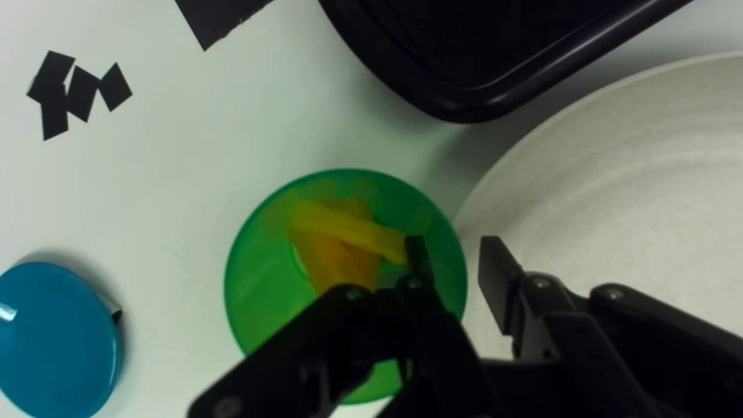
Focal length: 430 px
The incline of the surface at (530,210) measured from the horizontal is 30 deg.
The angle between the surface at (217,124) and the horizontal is 0 deg.
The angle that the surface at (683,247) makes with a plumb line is 89 deg.
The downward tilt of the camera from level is 77 deg.
